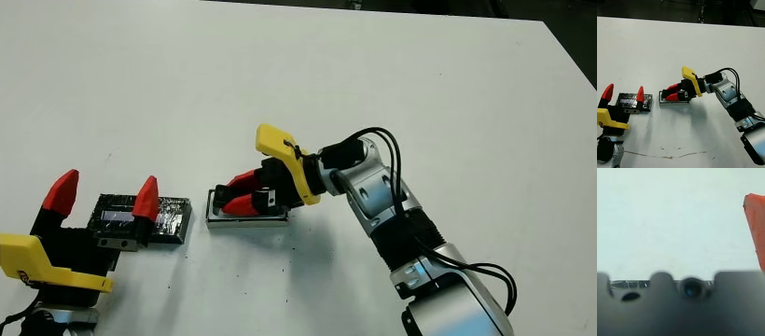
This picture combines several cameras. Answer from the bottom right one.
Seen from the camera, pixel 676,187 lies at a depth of 39 centimeters.
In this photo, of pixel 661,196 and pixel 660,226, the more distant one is pixel 661,196.
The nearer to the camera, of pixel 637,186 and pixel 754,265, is pixel 754,265.
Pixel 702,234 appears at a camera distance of 27 centimeters.
